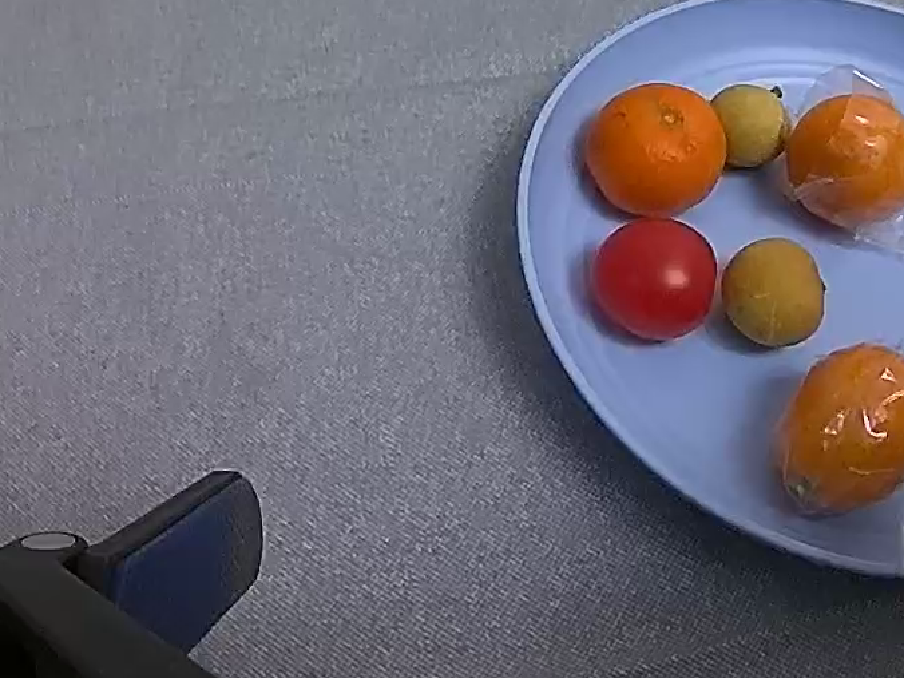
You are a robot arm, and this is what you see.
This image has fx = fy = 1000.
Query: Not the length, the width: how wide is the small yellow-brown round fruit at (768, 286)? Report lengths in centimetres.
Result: Something like 2.7cm.
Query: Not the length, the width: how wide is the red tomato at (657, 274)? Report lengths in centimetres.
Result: Something like 3.1cm.
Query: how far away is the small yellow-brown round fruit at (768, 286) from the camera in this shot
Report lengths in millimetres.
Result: 252mm or so.
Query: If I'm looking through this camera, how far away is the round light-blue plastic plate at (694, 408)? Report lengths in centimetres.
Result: It's 24.8cm away.
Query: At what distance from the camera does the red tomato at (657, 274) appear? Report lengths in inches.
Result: Approximately 9.8in.
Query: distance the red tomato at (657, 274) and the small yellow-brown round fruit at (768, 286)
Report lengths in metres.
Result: About 0.029m, straight-line.
